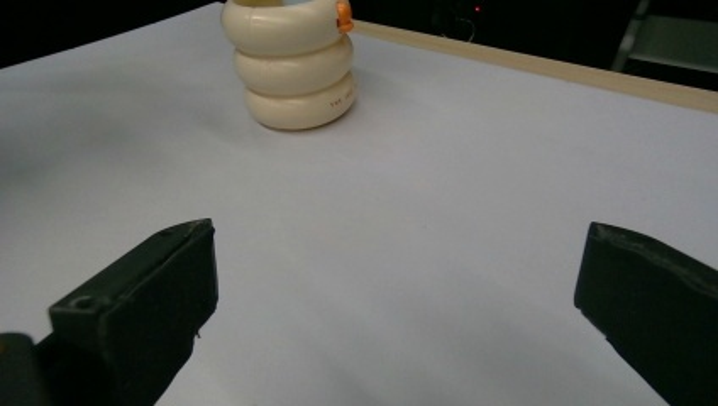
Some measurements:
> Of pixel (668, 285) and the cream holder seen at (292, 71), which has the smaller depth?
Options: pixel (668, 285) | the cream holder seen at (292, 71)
pixel (668, 285)
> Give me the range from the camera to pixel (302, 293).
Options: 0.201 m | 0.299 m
0.201 m
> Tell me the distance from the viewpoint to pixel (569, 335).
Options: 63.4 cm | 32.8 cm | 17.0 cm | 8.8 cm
17.0 cm
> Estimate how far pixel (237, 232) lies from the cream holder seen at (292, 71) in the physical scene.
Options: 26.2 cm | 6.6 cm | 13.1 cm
13.1 cm
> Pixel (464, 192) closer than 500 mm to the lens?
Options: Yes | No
Yes
